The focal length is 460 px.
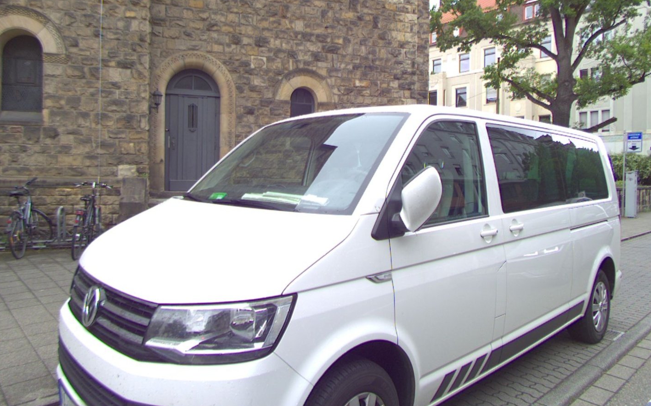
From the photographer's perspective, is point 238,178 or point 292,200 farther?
point 238,178

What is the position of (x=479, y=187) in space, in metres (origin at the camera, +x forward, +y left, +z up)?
(2.92, -0.96, 0.10)

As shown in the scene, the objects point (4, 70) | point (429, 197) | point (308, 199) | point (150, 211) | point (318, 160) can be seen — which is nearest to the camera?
point (308, 199)

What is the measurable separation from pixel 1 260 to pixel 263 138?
5425 mm

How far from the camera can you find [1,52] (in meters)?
8.03

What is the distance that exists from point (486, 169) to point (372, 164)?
1035 millimetres

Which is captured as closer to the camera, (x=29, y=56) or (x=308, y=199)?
(x=308, y=199)

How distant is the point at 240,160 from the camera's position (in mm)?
3413

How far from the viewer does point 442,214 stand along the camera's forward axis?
3006 millimetres

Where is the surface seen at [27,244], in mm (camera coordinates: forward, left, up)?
(7332, 4948, -668)

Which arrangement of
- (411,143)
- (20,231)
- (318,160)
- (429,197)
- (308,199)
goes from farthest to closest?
(20,231)
(318,160)
(429,197)
(411,143)
(308,199)

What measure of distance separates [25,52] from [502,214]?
9042 mm

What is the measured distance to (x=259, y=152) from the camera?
134 inches

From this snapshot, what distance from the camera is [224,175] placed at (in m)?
3.37

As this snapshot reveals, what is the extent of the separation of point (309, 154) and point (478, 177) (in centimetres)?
161

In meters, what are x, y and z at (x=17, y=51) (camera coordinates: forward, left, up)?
(8.17, 5.85, 2.77)

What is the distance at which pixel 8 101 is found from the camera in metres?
8.17

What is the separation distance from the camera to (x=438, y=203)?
315 centimetres

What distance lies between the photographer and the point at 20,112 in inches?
322

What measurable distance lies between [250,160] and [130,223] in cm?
120

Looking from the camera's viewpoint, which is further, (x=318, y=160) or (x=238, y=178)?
(x=318, y=160)

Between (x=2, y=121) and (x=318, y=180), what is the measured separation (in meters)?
7.91

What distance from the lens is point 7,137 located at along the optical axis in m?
7.82
